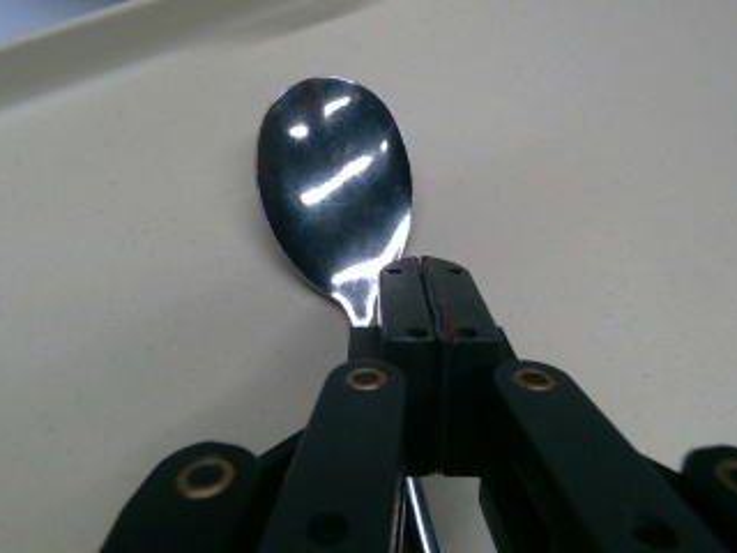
Tell which is farther away: the spot at pixel <537, 372> or the spot at pixel <51, 498>.
the spot at pixel <51, 498>

the depth at the spot at pixel <510, 376>? [inches]
approximately 2.8 in

How far away does the shiny metal spoon at pixel <337, 190> sit from the point where this was shot? [inches]
approximately 4.0 in

Can you tell how far the spot at pixel <102, 252> is from the camera? [inches]
approximately 4.5 in

Can you tell how far the spot at pixel <703, 146> is from the camera? [inches]
approximately 5.8 in

